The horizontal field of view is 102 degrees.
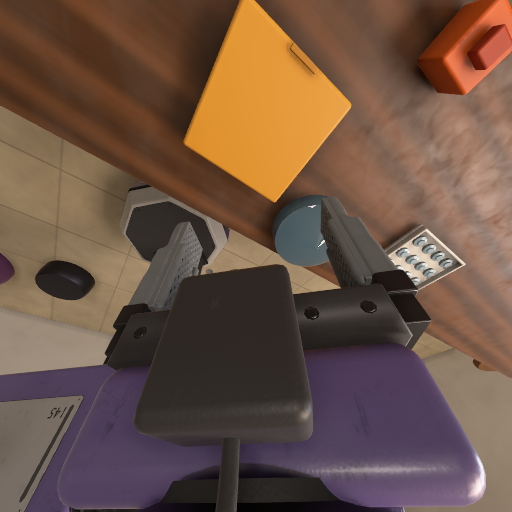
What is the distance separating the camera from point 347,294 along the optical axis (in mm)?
70

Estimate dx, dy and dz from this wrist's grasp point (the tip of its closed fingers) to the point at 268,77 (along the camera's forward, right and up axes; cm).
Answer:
(3.5, 1.1, 14.3)

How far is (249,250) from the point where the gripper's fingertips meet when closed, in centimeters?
122.3

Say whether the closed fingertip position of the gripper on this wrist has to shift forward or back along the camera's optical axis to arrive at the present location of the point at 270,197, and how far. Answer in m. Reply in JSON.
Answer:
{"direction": "forward", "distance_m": 0.114}

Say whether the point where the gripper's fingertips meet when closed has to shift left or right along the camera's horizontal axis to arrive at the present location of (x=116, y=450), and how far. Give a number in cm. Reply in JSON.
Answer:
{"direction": "left", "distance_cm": 3.4}

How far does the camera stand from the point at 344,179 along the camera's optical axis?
28.6cm

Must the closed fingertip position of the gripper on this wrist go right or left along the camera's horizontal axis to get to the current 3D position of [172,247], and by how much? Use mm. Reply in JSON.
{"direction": "left", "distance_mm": 53}

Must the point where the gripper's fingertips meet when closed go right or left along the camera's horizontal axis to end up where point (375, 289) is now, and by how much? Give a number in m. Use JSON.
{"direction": "right", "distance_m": 0.040}

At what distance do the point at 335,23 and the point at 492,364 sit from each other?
109.6cm

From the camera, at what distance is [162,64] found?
0.207 meters

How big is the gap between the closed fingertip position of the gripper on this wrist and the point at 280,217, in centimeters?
16.1

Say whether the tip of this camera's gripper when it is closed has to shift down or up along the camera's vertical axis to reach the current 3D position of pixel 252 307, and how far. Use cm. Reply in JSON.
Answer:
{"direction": "down", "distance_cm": 3.5}

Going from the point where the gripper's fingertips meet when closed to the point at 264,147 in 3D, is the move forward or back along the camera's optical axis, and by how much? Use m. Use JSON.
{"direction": "forward", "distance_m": 0.074}

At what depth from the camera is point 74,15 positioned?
0.185 m

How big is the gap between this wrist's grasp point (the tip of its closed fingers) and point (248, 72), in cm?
14.9

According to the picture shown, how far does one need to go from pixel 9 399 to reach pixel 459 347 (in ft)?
3.745

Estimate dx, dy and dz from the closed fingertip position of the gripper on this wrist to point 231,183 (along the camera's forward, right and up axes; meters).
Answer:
(0.131, -0.034, 0.078)

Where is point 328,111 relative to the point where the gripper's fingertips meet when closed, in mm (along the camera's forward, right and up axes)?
(53, 73, 124)

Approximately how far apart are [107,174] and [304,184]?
1150 millimetres

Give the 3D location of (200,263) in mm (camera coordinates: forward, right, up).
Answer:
(1025, -275, -37)
